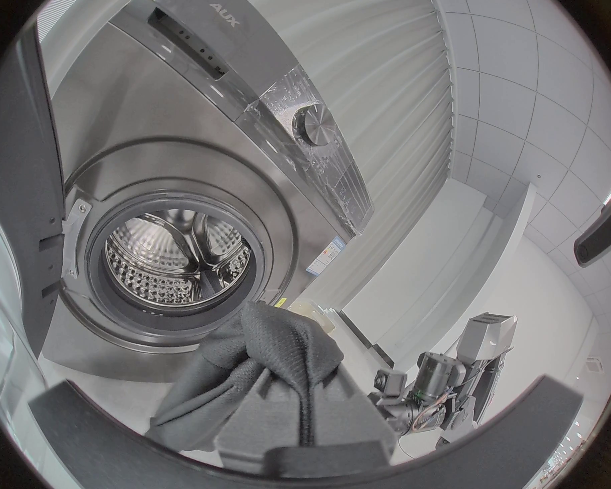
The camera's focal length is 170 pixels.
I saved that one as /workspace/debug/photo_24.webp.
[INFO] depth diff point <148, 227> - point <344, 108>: -13 inches
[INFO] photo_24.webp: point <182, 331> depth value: 12 inches
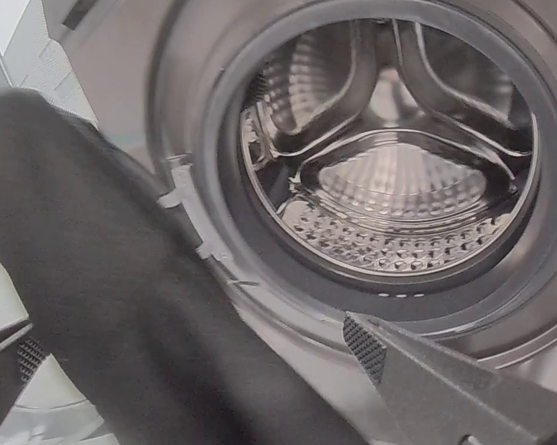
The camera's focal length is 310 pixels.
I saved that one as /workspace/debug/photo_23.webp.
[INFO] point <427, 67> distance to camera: 16 inches
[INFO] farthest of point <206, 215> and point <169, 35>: point <206, 215>
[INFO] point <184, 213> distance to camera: 13 inches
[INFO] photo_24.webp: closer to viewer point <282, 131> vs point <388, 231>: point <282, 131>
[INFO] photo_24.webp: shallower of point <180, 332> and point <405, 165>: point <180, 332>
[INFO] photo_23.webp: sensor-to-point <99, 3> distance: 9 inches
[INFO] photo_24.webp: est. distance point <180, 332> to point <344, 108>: 43 inches
